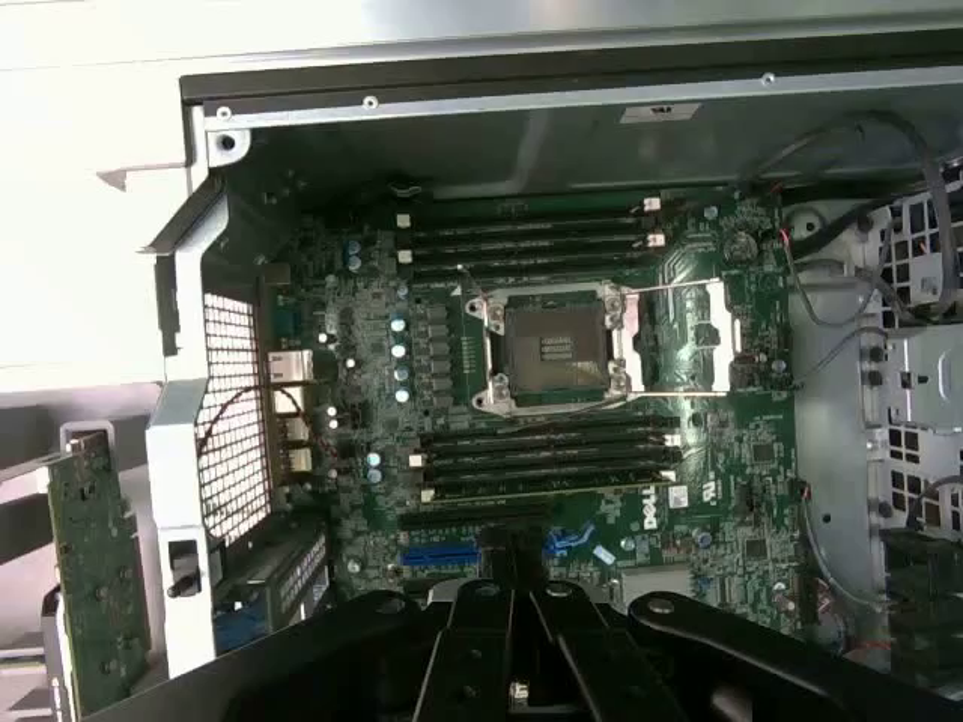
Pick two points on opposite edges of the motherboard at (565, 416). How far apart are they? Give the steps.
True size: about 30.4 cm
Edge pixels: (279, 426), (792, 409)
Size in the image = sqrt((792 - 279)^2 + (426 - 409)^2) = 513 px
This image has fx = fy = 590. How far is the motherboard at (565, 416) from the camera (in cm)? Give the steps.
Distance = focal length * true size / size in the image = 590 * 30.4 / 513 = 35.0 cm
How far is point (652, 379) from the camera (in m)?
0.351
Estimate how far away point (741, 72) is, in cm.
20.5
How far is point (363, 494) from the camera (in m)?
0.353
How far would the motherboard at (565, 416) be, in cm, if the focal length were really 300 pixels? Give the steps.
Distance = focal length * true size / size in the image = 300 * 30.4 / 513 = 17.8 cm
